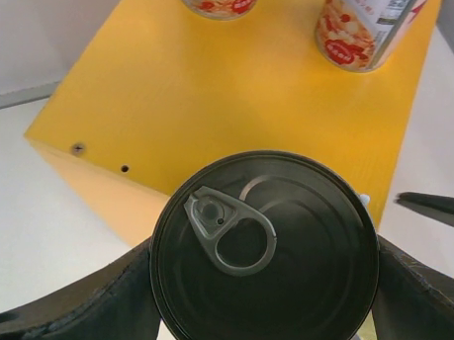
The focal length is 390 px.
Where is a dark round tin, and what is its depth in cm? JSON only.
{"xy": [264, 243], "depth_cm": 12.3}
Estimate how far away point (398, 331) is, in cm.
10.5
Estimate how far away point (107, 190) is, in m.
0.292
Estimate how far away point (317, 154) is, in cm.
27.4
